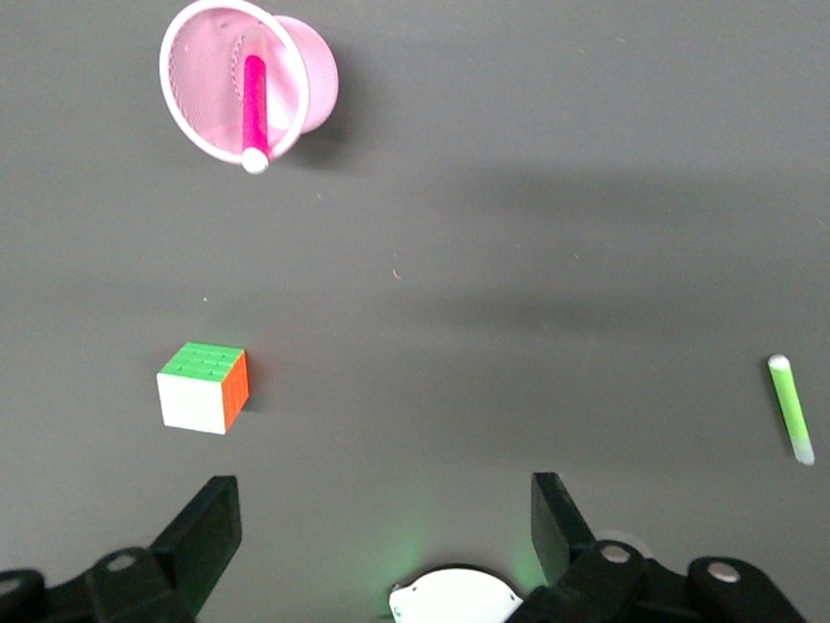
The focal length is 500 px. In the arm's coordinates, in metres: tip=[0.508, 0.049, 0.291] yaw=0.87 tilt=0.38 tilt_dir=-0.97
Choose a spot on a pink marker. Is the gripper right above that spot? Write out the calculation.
Pink marker: pixel (254, 87)
Spot straight below the gripper: (441, 239)
Gap right in the image ≈ -0.117 m
Gap up in the image ≈ 0.122 m
Image right, in the arm's axes = (cos(yaw), sin(yaw)) = (cos(0.87), sin(0.87)) = (0.645, 0.764)
Image up, in the arm's axes = (-sin(yaw), cos(yaw)) = (-0.764, 0.645)
Move = gap right * image right + gap up * image up = -0.117 * (0.645, 0.764) + 0.122 * (-0.764, 0.645) = (-0.169, -0.011) m
Goal = tip + move = (0.508, 0.049) + (-0.169, -0.011) = (0.339, 0.038) m
Length of the move = sqrt((-0.169)^2 + (-0.011)^2) = 0.169 m
Lined up (within 0.02 m)? 0.169 >= 0.02, so no
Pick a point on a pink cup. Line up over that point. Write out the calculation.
Pink cup: pixel (202, 46)
Spot straight below the gripper: (441, 239)
Gap right in the image ≈ -0.144 m
Gap up in the image ≈ 0.146 m
Image right, in the arm's axes = (cos(yaw), sin(yaw)) = (cos(0.87), sin(0.87)) = (0.645, 0.764)
Image up, in the arm's axes = (-sin(yaw), cos(yaw)) = (-0.764, 0.645)
Move = gap right * image right + gap up * image up = -0.144 * (0.645, 0.764) + 0.146 * (-0.764, 0.645) = (-0.204, -0.016) m
Goal = tip + move = (0.508, 0.049) + (-0.204, -0.016) = (0.304, 0.033) m
Length of the move = sqrt((-0.204)^2 + (-0.016)^2) = 0.205 m
Already lined up (within 0.02 m)? 0.205 >= 0.02, so no
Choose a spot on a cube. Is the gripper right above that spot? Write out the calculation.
Cube: pixel (202, 383)
Spot straight below the gripper: (441, 239)
Gap right in the image ≈ -0.211 m
Gap up in the image ≈ -0.119 m
Image right, in the arm's axes = (cos(yaw), sin(yaw)) = (cos(0.87), sin(0.87)) = (0.645, 0.764)
Image up, in the arm's axes = (-sin(yaw), cos(yaw)) = (-0.764, 0.645)
Move = gap right * image right + gap up * image up = -0.211 * (0.645, 0.764) + (-0.119) * (-0.764, 0.645) = (-0.045, -0.238) m
Goal = tip + move = (0.508, 0.049) + (-0.045, -0.238) = (0.463, -0.189) m
Length of the move = sqrt((-0.045)^2 + (-0.238)^2) = 0.242 m
Lined up (within 0.02 m)? 0.242 >= 0.02, so no
